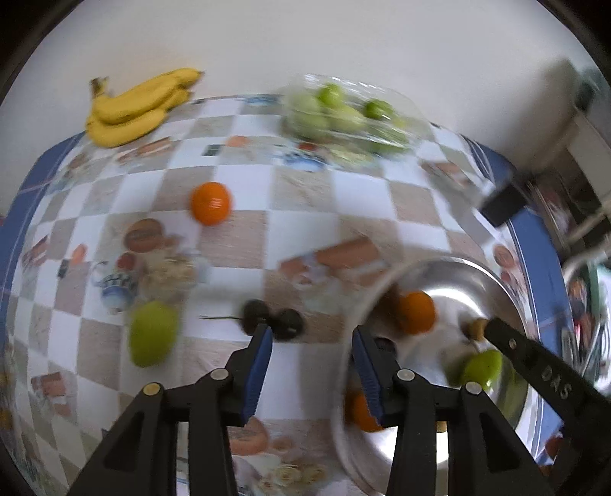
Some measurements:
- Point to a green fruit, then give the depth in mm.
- (153,337), 135 millimeters
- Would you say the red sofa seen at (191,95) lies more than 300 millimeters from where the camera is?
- No red sofa in view, so I can't say.
